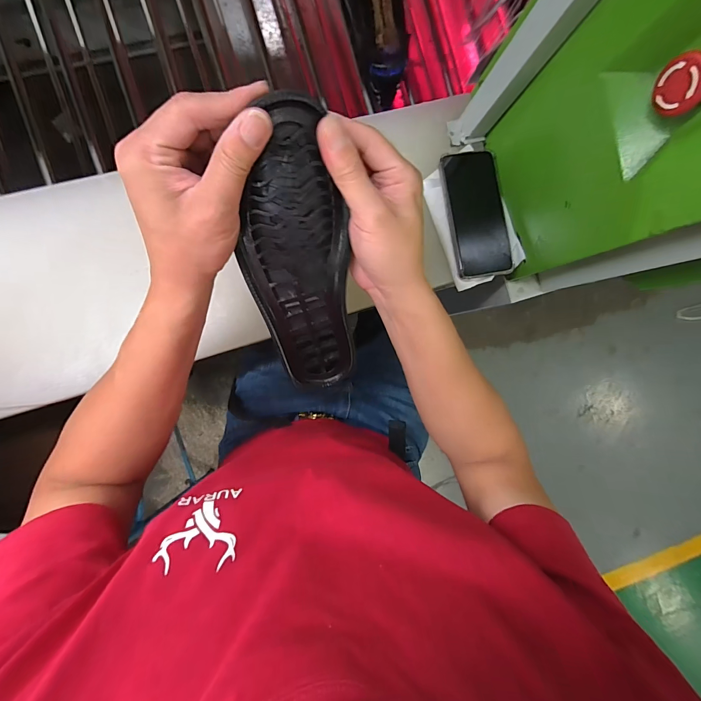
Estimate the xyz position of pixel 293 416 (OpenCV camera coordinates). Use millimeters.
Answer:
(-89, 104, 526)

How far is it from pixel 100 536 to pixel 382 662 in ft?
0.718

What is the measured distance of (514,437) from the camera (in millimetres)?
367

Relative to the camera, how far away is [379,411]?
1.877ft

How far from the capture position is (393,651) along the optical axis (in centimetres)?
18.2

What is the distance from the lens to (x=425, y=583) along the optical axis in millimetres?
230

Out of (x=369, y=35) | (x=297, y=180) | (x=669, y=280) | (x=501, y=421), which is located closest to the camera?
(x=297, y=180)

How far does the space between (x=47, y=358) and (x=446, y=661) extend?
1.598ft

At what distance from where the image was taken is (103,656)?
0.569 feet

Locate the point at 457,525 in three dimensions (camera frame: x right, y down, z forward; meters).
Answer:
(0.086, 0.142, 0.274)

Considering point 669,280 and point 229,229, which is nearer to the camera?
point 229,229

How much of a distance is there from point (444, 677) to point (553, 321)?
1.354 metres

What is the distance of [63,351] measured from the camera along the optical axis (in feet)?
1.315

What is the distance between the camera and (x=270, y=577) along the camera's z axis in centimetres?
22.0

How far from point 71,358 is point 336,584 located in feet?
1.305

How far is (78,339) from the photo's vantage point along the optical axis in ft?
1.339

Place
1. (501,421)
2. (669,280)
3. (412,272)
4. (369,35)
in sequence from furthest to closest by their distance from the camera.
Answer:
(669,280) > (369,35) > (501,421) > (412,272)

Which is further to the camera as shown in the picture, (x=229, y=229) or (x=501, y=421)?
(x=501, y=421)

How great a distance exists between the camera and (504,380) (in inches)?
52.83

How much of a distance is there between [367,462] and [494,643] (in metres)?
0.176

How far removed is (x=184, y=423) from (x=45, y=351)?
2.599 feet

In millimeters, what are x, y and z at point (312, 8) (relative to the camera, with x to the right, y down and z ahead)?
(-77, -690, 681)

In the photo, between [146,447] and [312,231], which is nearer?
[312,231]
